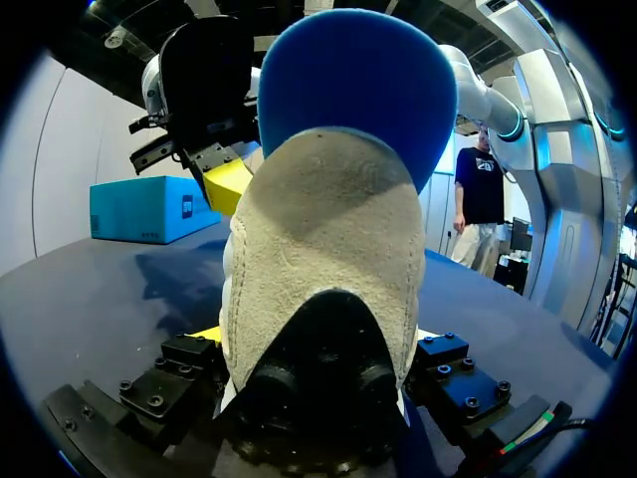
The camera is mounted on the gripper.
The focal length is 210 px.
**Give me the depth of the spot at pixel (455, 219).
1: 128 cm 2: 83 cm 3: 196 cm**
1

**Okay, the spot at pixel (153, 185) versus the spot at pixel (439, 308): which one's closer to the camera?
1: the spot at pixel (439, 308) 2: the spot at pixel (153, 185)**
1

**The spot at pixel (153, 185) to the spot at pixel (455, 219), how far?
1: 164 cm 2: 81 cm**
1

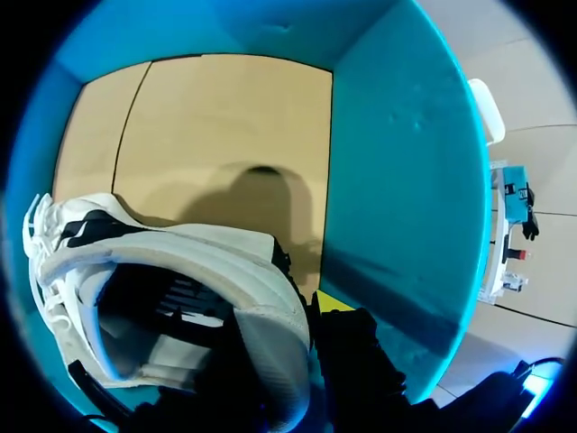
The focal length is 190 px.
**Give me the depth of the spot at pixel (298, 188).
1: 10 cm 2: 6 cm 3: 4 cm 4: 16 cm**
4

**Okay, the spot at pixel (354, 184) versus the spot at pixel (304, 66): which one's closer to the camera?
1: the spot at pixel (354, 184) 2: the spot at pixel (304, 66)**
1

**The spot at pixel (304, 66) to the spot at pixel (354, 184), how far?
1: 25 cm 2: 15 cm 3: 43 cm**
2

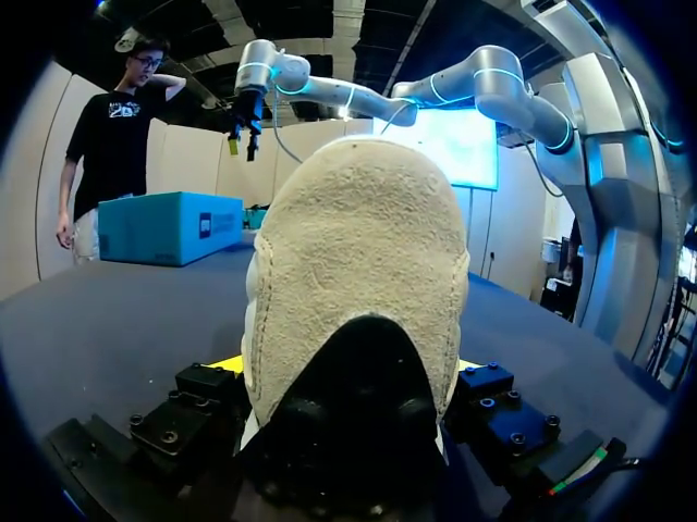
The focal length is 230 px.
**Give me the depth of the spot at pixel (539, 202).
1: 34 cm 2: 61 cm 3: 108 cm 4: 194 cm**
4

**Okay, the spot at pixel (490, 136) versus the spot at pixel (335, 265): which one's closer to the camera?
1: the spot at pixel (490, 136) 2: the spot at pixel (335, 265)**
2

**The spot at pixel (162, 374) to the spot at pixel (521, 168), how far?
1: 153 cm 2: 303 cm 3: 39 cm 4: 77 cm**
2

